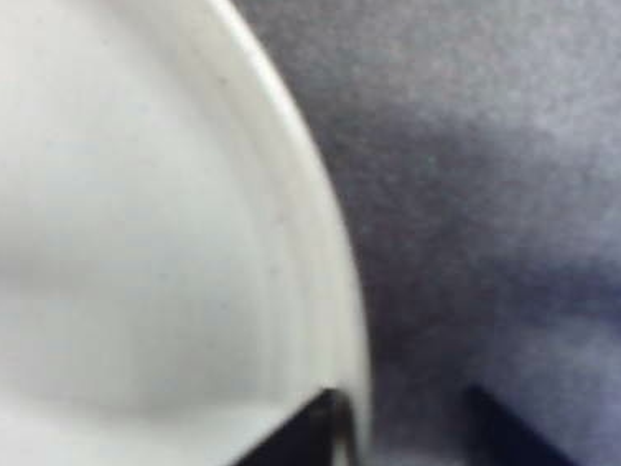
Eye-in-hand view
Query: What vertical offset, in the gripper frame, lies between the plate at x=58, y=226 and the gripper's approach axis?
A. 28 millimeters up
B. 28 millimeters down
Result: A. 28 millimeters up
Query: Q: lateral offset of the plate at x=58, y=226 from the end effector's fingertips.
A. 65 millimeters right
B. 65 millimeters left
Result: B. 65 millimeters left
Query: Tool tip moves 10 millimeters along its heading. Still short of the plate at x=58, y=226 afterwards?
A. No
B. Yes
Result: B. Yes
